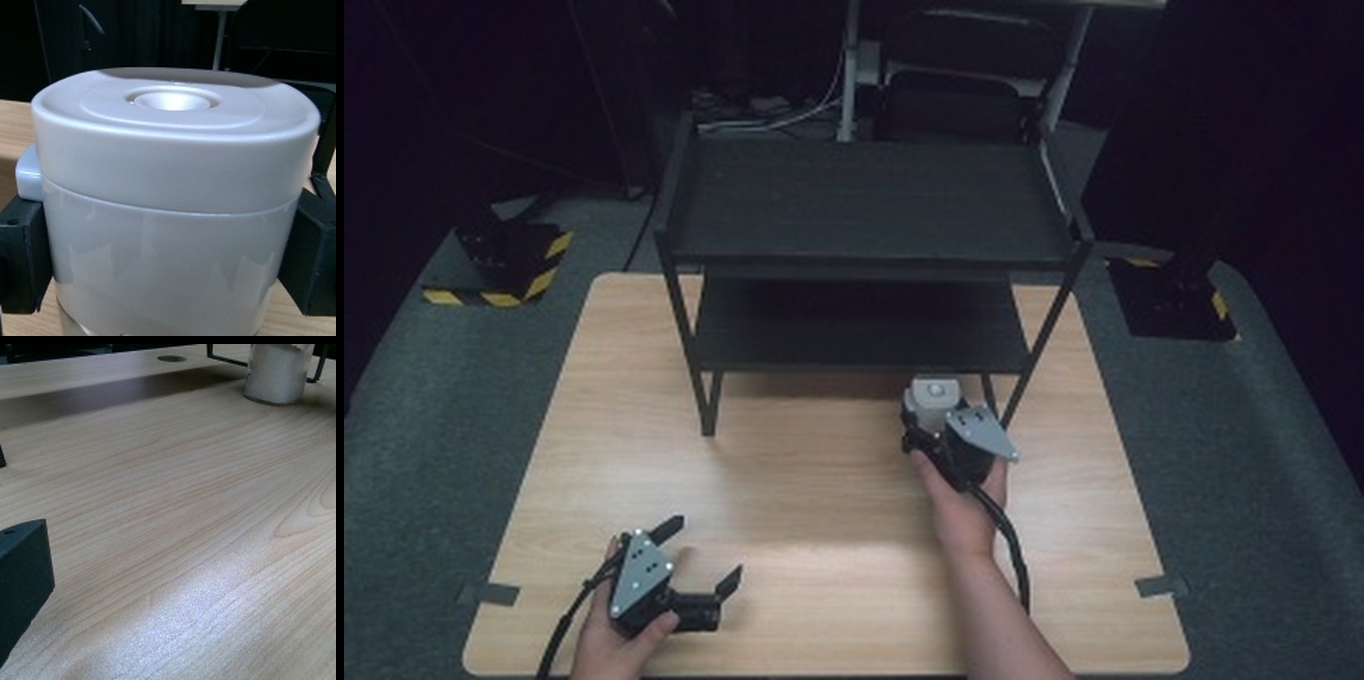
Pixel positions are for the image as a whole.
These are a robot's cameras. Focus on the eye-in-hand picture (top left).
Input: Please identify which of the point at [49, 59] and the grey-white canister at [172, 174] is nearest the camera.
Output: the grey-white canister at [172, 174]
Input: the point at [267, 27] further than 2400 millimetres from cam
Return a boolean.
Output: false
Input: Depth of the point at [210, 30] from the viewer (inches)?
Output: 61.2 inches
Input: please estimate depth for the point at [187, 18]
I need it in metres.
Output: 1.506 metres
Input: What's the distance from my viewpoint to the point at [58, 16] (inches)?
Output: 46.7 inches
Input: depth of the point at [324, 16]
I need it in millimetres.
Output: 939 millimetres
